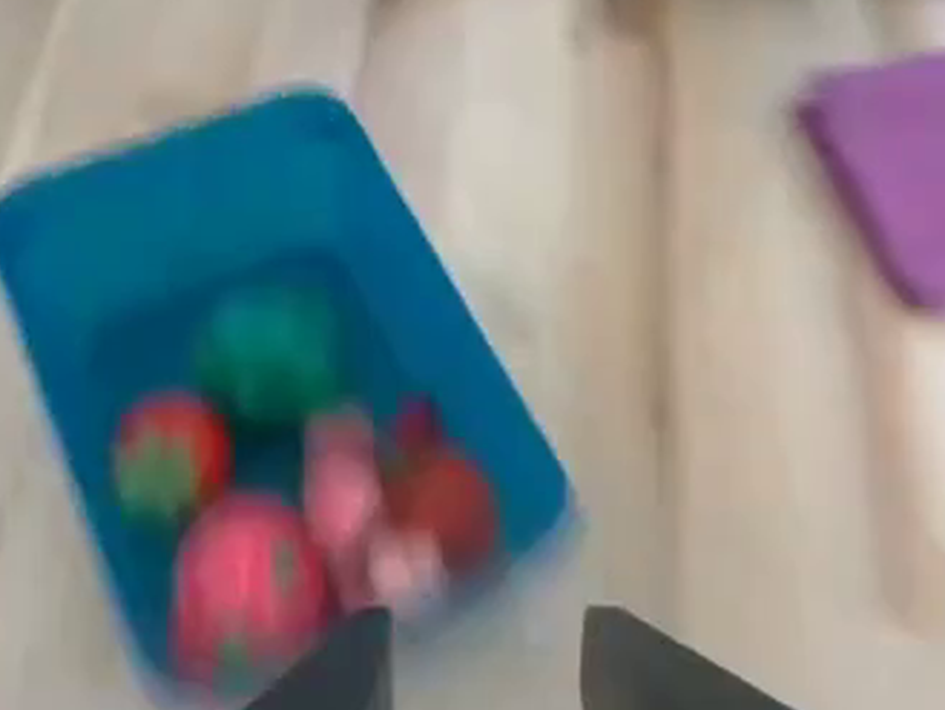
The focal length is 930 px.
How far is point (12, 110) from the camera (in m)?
0.41
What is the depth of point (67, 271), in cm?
32.3
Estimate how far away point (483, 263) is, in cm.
37.1
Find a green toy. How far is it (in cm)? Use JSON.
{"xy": [268, 340], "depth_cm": 30.8}
